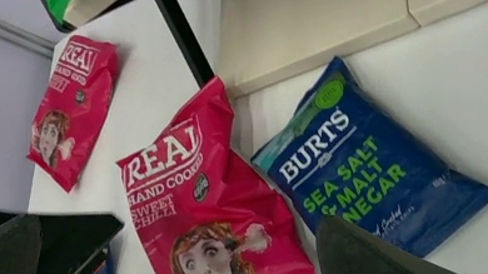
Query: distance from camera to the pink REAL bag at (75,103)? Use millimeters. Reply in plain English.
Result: In this image, the depth of the pink REAL bag at (75,103) is roughly 856 mm.
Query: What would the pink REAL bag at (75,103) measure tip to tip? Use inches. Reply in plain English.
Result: The length of the pink REAL bag at (75,103) is about 9.7 in.
